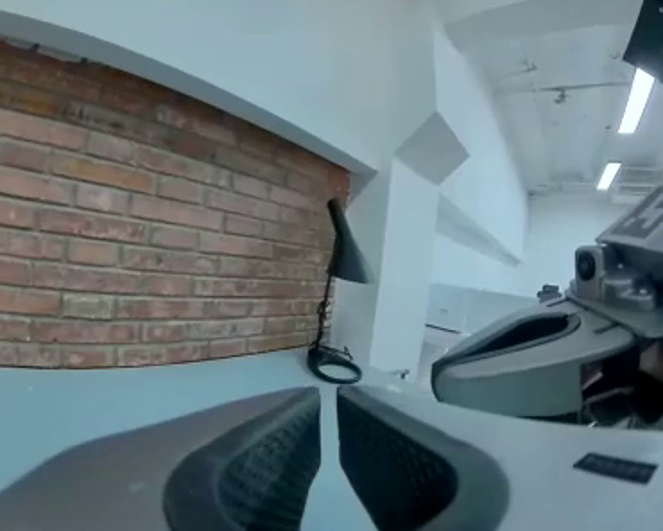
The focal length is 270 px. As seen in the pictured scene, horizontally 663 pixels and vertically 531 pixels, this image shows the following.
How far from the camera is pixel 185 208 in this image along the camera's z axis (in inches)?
23.76

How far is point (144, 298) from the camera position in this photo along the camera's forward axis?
0.554 meters

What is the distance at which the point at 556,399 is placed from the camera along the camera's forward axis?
9.6cm

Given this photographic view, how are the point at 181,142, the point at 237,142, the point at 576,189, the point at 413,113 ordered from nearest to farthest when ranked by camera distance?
the point at 181,142 < the point at 237,142 < the point at 413,113 < the point at 576,189

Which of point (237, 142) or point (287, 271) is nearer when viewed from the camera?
point (237, 142)

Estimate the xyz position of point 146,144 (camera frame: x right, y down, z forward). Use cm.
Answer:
(-42.3, -27.2, 51.0)

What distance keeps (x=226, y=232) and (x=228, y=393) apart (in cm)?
40.2

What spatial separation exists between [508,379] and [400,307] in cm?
92.9

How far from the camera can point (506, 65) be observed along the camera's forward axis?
187.4 cm

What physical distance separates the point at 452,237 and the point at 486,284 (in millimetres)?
1514

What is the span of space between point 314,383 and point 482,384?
0.620 meters

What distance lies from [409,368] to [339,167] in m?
0.863

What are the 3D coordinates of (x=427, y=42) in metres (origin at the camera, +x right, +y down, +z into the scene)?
(0.361, -0.825, 0.794)

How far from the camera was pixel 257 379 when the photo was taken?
64.3 cm

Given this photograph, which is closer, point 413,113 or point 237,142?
point 237,142

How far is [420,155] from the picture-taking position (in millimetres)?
955

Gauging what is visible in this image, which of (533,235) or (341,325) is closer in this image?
(341,325)

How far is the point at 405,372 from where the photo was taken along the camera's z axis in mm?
1037

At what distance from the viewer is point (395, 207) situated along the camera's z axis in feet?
3.047

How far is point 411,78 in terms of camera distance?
2.752ft

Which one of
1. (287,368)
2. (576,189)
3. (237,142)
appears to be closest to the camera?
(237,142)

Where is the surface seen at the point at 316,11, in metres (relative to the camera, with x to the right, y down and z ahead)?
(-0.044, -0.767, 0.628)

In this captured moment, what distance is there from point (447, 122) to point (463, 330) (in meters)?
1.043
